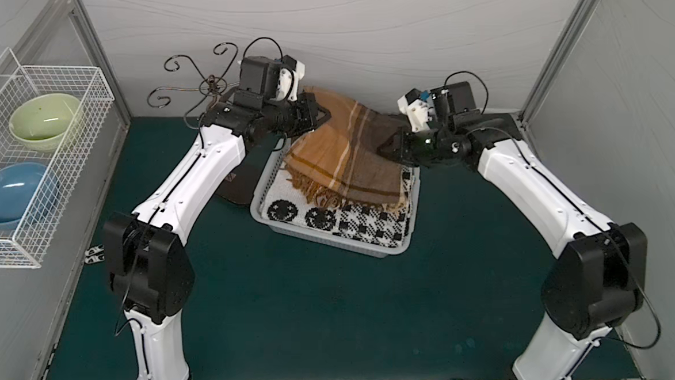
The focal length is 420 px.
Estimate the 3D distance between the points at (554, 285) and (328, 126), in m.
0.46
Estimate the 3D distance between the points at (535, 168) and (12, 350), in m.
0.95
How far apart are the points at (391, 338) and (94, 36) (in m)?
0.97
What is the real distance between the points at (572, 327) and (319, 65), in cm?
83.0
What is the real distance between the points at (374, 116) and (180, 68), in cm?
41.9
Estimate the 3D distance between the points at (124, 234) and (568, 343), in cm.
56.2
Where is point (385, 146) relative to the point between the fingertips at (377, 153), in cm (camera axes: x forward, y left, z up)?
-2.6, -1.3, 1.4
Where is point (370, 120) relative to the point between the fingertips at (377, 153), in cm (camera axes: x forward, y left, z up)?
3.6, 0.8, 7.0
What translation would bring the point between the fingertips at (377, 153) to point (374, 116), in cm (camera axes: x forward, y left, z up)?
3.9, -0.1, 8.0
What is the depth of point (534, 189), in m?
0.54
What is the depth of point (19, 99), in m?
0.77
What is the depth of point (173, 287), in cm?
49.9
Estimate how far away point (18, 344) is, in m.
0.80
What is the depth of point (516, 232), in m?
1.00
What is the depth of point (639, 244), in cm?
47.6
